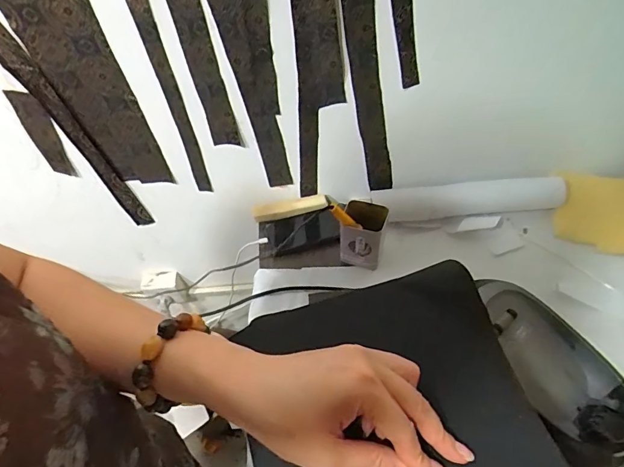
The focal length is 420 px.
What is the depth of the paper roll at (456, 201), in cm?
79.2
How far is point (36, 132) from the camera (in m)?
0.687
